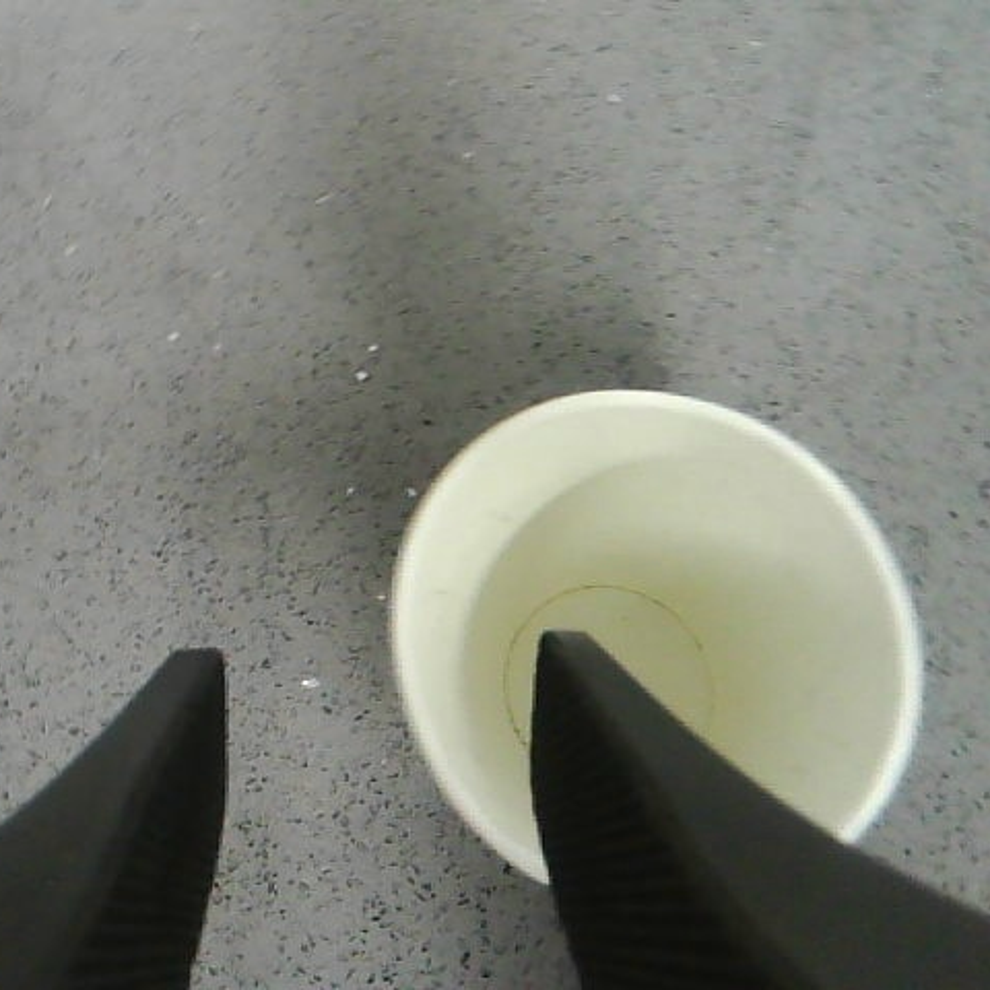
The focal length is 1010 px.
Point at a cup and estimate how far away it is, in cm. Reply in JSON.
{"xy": [656, 524], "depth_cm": 23.8}
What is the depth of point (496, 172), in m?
0.359
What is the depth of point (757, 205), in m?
0.339
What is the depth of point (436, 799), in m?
0.297
